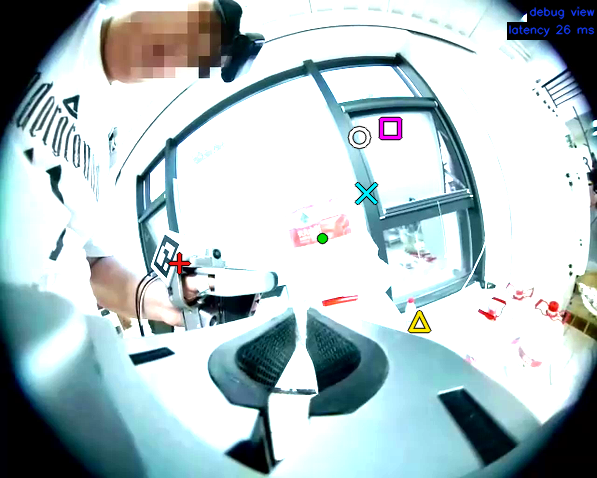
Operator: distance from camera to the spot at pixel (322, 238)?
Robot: 35.0cm.
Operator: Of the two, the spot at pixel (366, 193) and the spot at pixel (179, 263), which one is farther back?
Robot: The spot at pixel (366, 193).
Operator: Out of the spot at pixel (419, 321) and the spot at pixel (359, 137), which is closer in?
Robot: The spot at pixel (419, 321).
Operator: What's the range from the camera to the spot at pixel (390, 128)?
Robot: 79.4cm.
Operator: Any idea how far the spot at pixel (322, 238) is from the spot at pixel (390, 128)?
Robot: 113.8cm.
